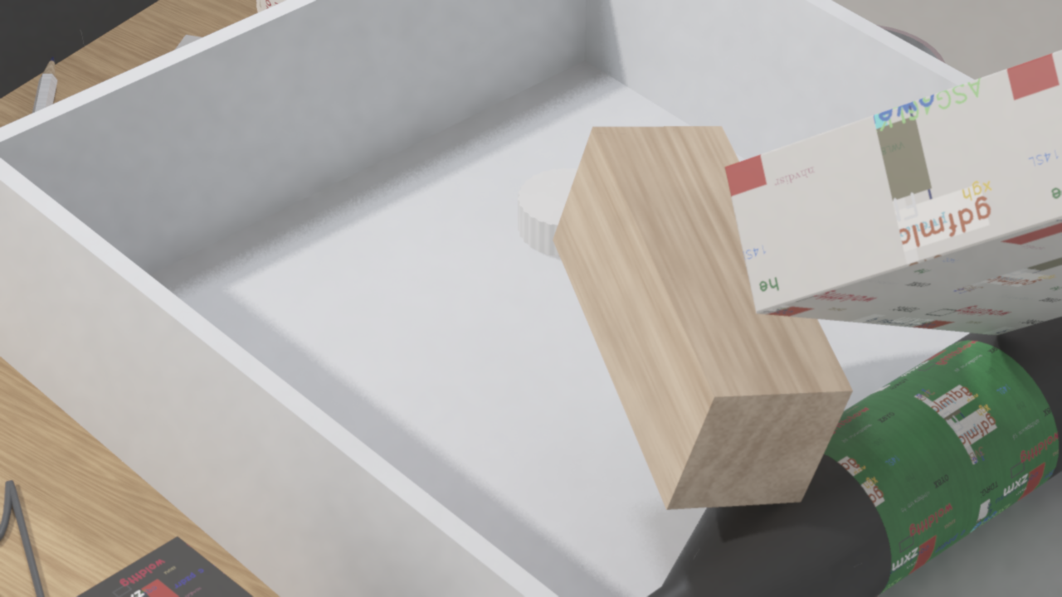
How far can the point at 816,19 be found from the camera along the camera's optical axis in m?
1.43

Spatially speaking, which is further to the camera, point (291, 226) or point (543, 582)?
point (291, 226)

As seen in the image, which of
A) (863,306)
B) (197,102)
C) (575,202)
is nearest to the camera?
(863,306)

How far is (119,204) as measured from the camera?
1.41 metres

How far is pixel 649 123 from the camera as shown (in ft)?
5.10

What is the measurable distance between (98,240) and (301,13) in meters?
0.21

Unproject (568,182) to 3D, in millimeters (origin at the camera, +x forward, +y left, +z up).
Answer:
(1476, -20, 60)

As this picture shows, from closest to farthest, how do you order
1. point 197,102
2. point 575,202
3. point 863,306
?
point 863,306 < point 575,202 < point 197,102

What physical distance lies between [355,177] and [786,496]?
1.323ft

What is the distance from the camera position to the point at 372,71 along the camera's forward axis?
148.7cm

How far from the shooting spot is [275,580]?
126.4cm

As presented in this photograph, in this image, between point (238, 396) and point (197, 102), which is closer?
point (238, 396)

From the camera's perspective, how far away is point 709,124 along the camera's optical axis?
1538 mm

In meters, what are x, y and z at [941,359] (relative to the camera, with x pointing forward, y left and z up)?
(1.282, -0.185, -0.027)

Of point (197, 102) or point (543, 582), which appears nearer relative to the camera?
point (543, 582)

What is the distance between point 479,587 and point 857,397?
314mm

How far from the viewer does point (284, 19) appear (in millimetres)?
1424

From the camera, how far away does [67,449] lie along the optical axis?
134.4 cm

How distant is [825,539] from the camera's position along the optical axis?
1197mm

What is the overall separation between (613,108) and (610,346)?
1.182 ft

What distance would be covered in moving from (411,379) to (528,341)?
0.06 meters

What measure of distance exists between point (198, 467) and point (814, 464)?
28.2cm

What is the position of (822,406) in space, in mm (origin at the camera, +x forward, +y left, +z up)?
(1158, -119, -44)
